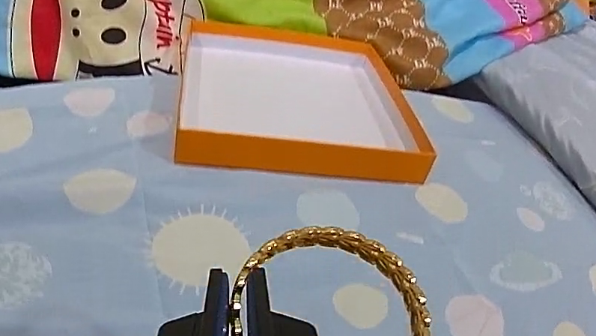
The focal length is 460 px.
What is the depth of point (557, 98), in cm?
45.2
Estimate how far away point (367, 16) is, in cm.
51.2
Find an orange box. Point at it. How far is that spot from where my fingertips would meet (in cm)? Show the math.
Where the fingertips would meet: pixel (235, 282), depth ≈ 13.1 cm
Orange box: pixel (263, 99), depth ≈ 42.9 cm
Ahead = object depth - fingertip depth = 42.9 - 13.1 = 29.8 cm
Right of the fingertips ≈ 2.6 cm
Down from the fingertips ≈ -9.3 cm
Distance = √(ahead² + right² + down²) = √(29.8² + 2.6² + (-9.3)²) = 31.3 cm
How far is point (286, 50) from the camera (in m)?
0.496
